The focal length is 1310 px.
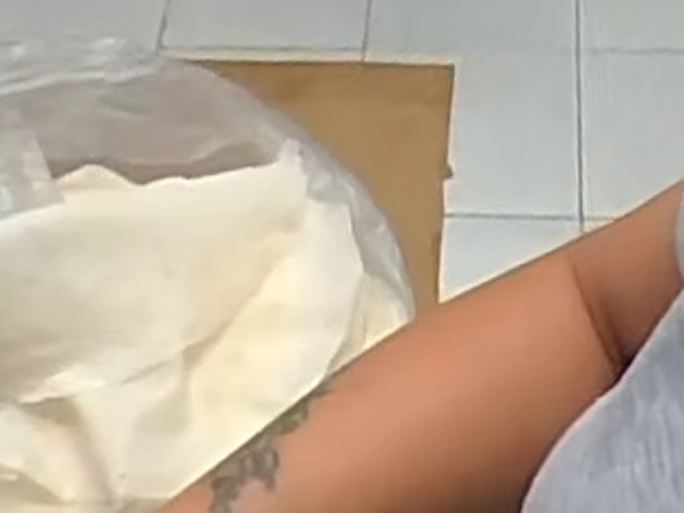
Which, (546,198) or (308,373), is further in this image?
(546,198)

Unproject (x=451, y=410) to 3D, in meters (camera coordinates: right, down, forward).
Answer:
(0.030, 0.042, 0.354)

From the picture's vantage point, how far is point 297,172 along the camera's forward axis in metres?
0.602

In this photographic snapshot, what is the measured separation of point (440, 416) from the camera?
0.354m

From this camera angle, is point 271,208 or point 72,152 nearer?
point 271,208

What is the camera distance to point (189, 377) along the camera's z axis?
1.740 ft

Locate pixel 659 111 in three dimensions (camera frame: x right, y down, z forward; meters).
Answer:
(0.452, -0.206, 1.890)

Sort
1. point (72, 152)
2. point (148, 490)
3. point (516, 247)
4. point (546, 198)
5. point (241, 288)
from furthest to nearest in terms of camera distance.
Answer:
point (546, 198) → point (516, 247) → point (72, 152) → point (241, 288) → point (148, 490)

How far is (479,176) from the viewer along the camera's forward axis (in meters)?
1.863

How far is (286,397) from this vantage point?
0.532 m

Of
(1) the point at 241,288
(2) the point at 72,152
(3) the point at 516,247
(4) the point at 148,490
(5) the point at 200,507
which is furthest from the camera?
(3) the point at 516,247

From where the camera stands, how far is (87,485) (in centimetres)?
52.6

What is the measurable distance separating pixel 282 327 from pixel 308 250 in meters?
0.044

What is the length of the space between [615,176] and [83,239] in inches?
56.07

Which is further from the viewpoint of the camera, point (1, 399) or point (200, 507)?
point (1, 399)

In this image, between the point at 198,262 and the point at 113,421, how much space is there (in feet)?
0.255

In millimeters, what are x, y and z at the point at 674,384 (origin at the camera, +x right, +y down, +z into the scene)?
(67, 26, 264)

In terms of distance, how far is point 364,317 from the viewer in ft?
1.892

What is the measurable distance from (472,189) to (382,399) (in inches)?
58.62

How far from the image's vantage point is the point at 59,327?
53.8 cm

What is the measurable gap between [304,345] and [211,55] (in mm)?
1481

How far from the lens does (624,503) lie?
0.860 feet

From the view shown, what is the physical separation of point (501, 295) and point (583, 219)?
1.424 meters
